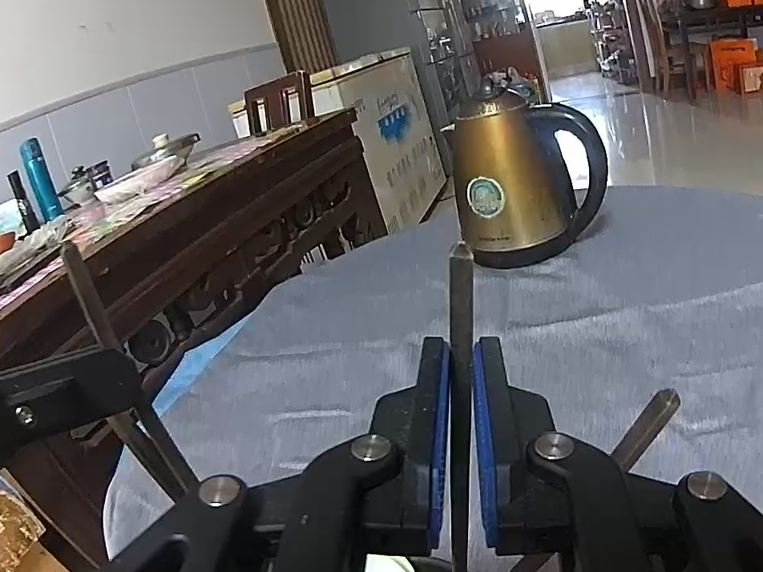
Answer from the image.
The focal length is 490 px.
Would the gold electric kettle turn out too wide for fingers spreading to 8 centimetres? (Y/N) Y
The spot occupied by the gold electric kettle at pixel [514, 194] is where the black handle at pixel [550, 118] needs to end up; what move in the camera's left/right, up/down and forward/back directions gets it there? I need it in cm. 4.3 to the left; 9.1 down; 0.9 forward
